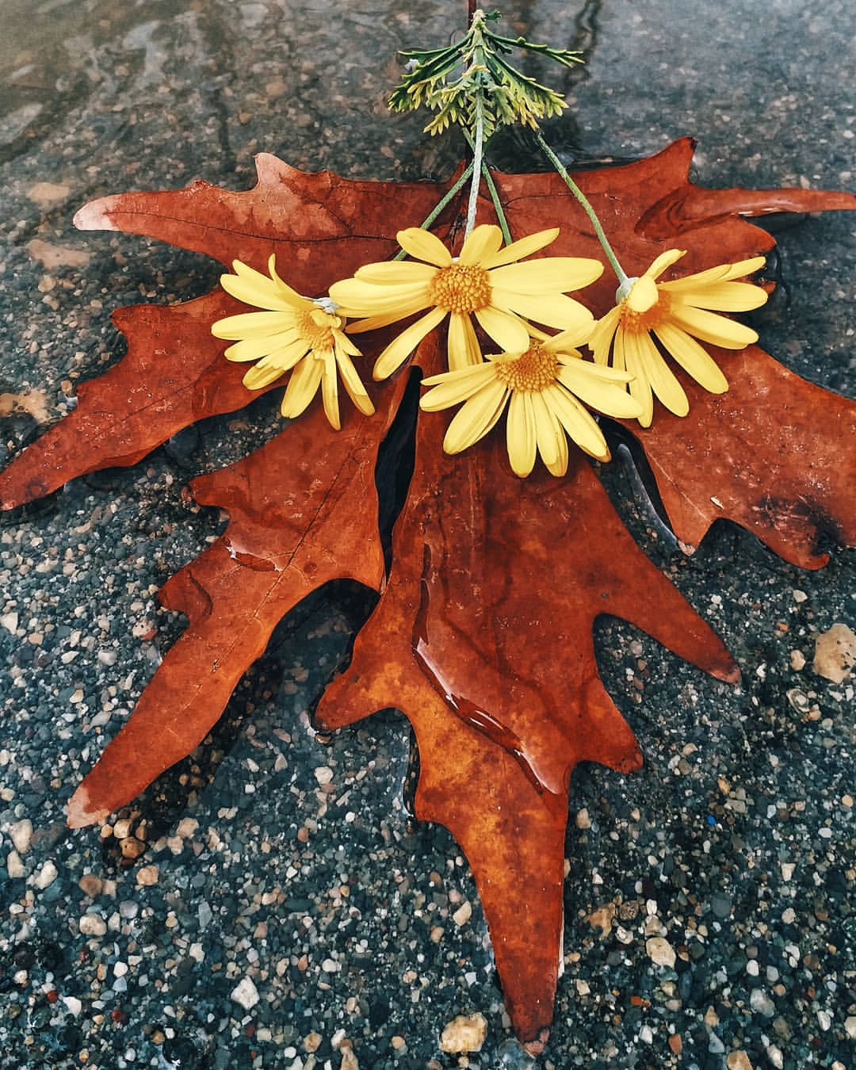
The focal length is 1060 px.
The green foliage sprig: how long? Answer in a sentence.
End to end, the green foliage sprig spans about 4.9 cm.

Hey, how wide's the daisy petal @ (547, 275)? Answer in a sentence.
The daisy petal @ (547, 275) measures 0.8 cm across.

Check the length of the daisy petal @ (547, 275). Answer in a sentence.
Along its longest axis, the daisy petal @ (547, 275) measures 2.5 cm.

Distance from the green stem @ (584, 205) to the green foliage sprig @ (479, 82)? Answer in a sentence.
Going straight from the green foliage sprig @ (479, 82) to the green stem @ (584, 205) covers 4.7 cm.

